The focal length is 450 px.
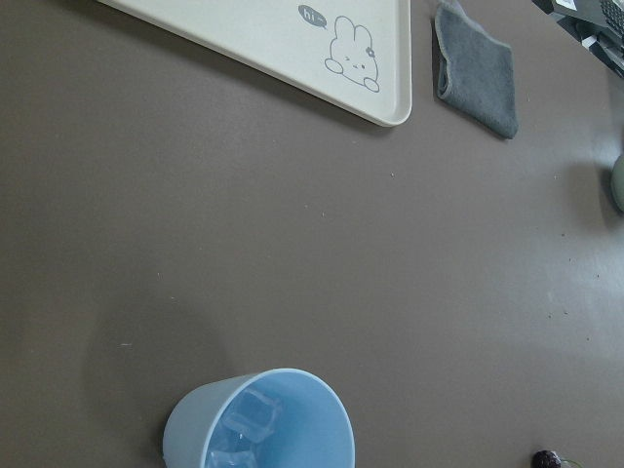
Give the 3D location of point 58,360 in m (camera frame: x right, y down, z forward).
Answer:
(-0.127, 0.062, 0.225)

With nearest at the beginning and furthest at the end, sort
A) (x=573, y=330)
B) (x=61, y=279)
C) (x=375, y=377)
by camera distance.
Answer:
(x=61, y=279)
(x=375, y=377)
(x=573, y=330)

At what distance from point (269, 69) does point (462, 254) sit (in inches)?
9.44

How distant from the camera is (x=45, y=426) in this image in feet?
0.710

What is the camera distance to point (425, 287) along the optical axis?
15.22 inches

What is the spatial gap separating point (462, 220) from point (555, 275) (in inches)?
6.32

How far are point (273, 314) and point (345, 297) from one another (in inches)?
2.45

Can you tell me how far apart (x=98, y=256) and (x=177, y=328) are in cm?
5.9

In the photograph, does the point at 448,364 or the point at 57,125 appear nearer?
the point at 57,125

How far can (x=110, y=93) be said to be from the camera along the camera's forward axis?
0.269 m

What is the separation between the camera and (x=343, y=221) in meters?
0.350

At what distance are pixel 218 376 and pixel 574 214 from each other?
0.499 m

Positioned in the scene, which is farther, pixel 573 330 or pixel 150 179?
pixel 573 330

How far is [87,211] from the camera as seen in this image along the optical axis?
0.248 meters

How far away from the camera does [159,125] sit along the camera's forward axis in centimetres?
28.2

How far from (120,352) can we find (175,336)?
0.030 meters

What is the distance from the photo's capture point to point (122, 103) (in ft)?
0.890

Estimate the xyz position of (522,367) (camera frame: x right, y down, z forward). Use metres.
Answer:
(0.203, 0.126, 0.439)

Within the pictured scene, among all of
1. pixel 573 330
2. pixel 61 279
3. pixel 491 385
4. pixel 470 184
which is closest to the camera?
pixel 61 279

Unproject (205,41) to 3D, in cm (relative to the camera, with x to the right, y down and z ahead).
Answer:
(-7.2, -13.2, 30.6)

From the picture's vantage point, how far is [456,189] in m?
0.440

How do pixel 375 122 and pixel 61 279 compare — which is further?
pixel 375 122

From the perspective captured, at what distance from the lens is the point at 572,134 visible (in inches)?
24.21
